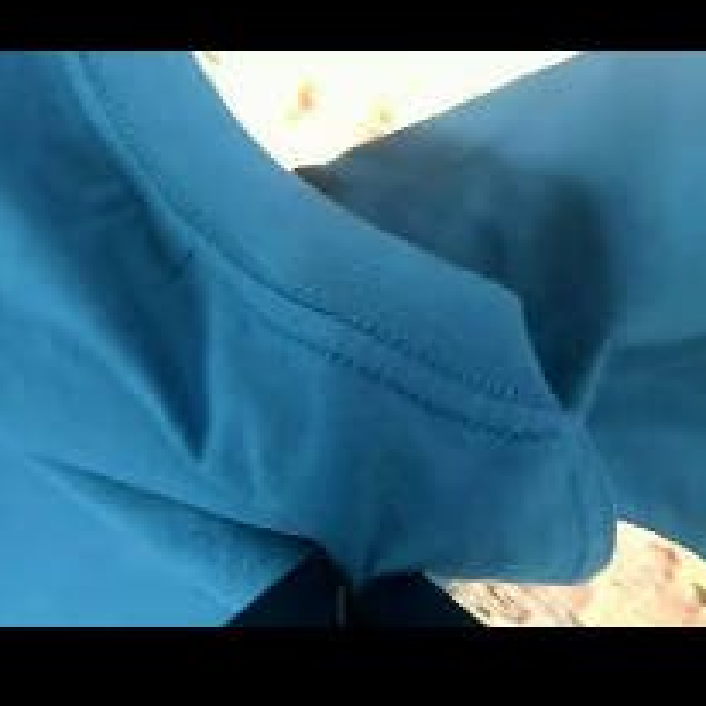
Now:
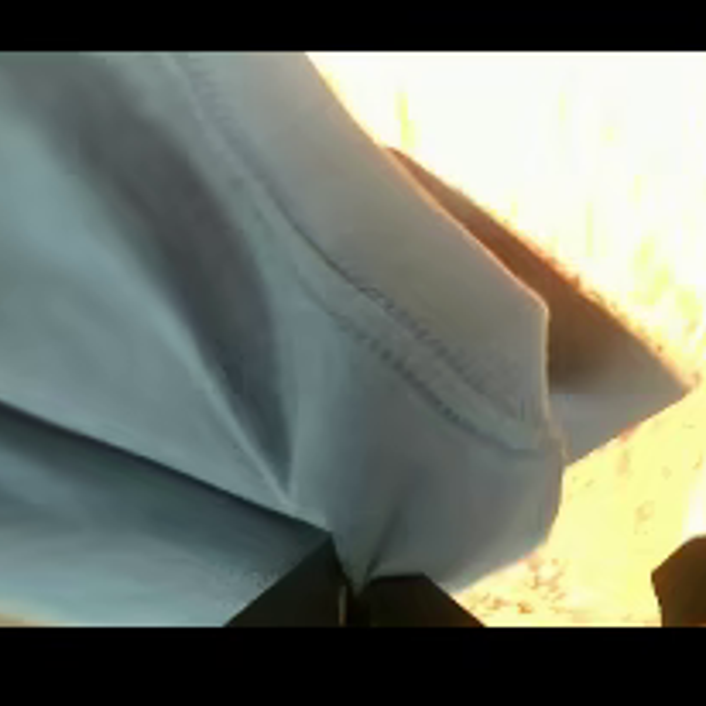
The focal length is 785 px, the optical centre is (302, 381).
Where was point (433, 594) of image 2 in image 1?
on the gripper
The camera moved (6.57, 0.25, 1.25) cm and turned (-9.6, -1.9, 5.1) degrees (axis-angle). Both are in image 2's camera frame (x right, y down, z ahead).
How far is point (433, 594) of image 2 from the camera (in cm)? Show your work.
In image 1: it moves with the camera, so can't triangulate
Depth ≈ 15.0 cm
